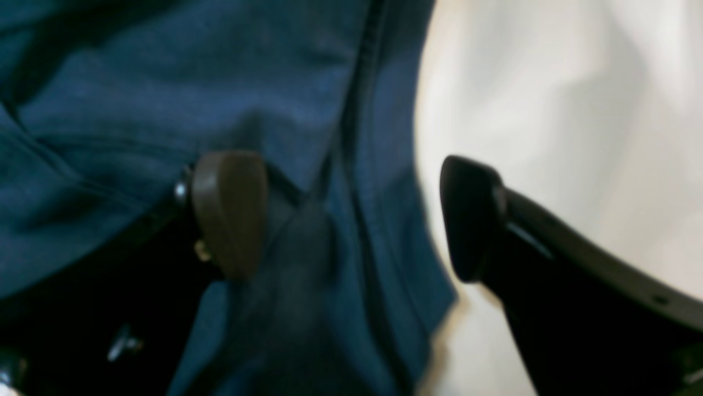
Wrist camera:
1. At what distance from the camera does the cloth at (137, 110) appear in centimetres? Digits only.
9.3
2. At what distance from the camera does the spot at (439, 149) appear in centimetres? Digits only.
12.4
3. At what distance from the camera does the spot at (235, 164) appear in centimetres? Digits only.
8.0
4. At what distance from the camera does the spot at (449, 204) appear in centimetres? Digits only.
9.3
5. At what distance from the camera does the spot at (624, 221) appear in centimetres? Digits only.
13.2
6. At what distance from the camera does the spot at (424, 147) appear in centimetres? Digits only.
12.1
7. Who is nearer to the camera, the spot at (267, 135) or the spot at (575, 103)?
spot at (267, 135)
8. Calculate the distance from the cloth at (137, 110) to the spot at (439, 149). Measure in centimetres. Digits only.
10.8
